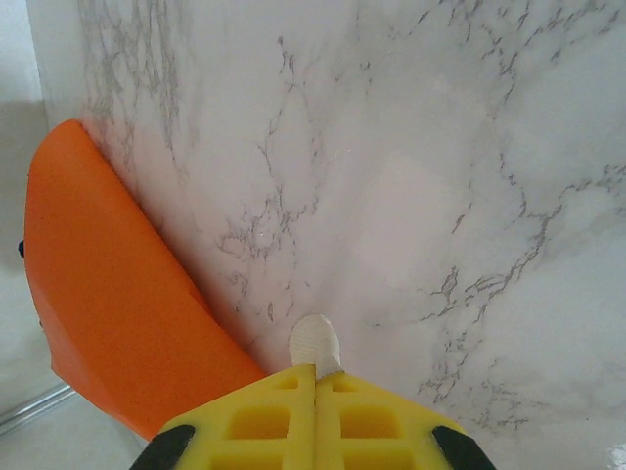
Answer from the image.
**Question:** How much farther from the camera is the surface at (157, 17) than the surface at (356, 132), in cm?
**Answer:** Looks like 7.0 centimeters.

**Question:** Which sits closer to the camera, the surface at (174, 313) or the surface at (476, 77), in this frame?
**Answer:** That would be the surface at (476, 77).

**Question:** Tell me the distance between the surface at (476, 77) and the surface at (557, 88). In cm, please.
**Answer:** Best guess: 2.3 centimeters.

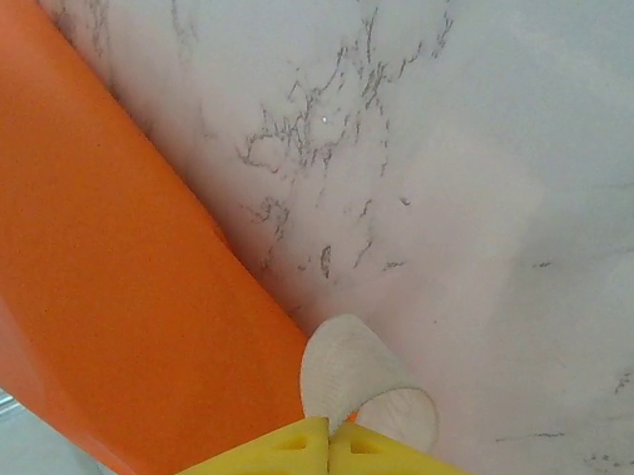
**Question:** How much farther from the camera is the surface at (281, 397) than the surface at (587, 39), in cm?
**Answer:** Looks like 7.7 centimeters.

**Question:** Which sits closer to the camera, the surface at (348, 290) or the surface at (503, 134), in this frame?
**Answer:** That would be the surface at (503, 134).

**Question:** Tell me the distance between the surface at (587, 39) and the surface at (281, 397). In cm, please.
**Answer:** Best guess: 14.8 centimeters.

